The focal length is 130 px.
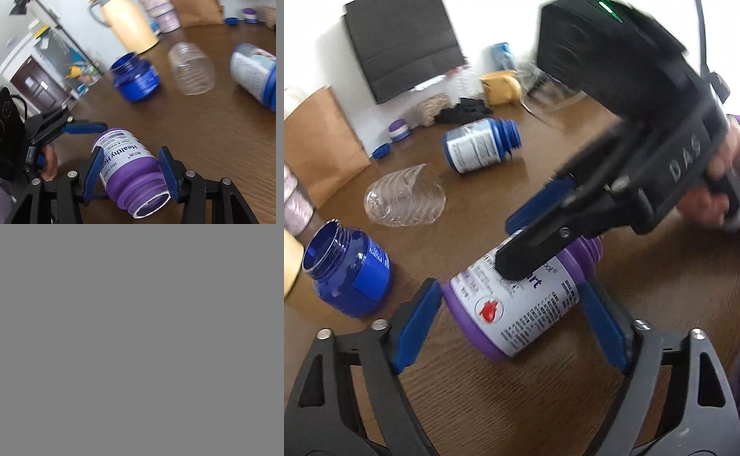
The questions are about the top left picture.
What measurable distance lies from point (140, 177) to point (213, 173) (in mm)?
77

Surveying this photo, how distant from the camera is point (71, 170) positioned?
9.18 inches

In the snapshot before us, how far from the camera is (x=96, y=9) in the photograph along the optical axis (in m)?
0.798

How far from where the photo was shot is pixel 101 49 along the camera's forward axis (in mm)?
1388

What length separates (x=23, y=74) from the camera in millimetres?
2628

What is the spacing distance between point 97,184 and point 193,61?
0.229 meters

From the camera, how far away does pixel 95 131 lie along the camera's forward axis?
15.7cm

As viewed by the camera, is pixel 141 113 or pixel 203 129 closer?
pixel 203 129

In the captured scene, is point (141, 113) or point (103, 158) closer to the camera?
point (103, 158)

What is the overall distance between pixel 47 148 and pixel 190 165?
20.0cm

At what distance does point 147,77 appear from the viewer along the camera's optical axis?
0.223m

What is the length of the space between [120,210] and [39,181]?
114 millimetres

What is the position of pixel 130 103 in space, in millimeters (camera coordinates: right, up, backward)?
(-16, 18, -274)

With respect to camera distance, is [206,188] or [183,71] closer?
[206,188]

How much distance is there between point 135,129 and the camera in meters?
0.215

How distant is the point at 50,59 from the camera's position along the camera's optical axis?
6.733 feet

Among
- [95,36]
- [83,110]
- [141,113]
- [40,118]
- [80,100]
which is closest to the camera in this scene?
[40,118]

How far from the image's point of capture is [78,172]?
0.246ft

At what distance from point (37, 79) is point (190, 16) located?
4174 mm

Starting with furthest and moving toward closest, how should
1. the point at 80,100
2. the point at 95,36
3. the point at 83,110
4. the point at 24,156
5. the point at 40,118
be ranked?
1. the point at 95,36
2. the point at 80,100
3. the point at 83,110
4. the point at 40,118
5. the point at 24,156

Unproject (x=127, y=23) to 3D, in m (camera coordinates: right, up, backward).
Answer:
(-0.033, 0.315, -0.387)

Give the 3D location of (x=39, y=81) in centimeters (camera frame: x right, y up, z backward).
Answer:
(-296.1, 96.4, -304.1)

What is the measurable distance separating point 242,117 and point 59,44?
9.566 ft
